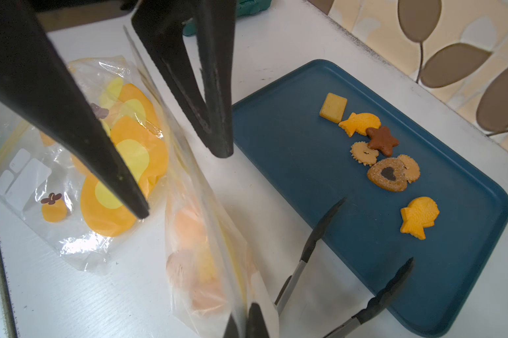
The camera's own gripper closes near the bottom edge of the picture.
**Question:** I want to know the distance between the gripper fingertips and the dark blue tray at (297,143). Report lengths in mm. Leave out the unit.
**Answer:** 292

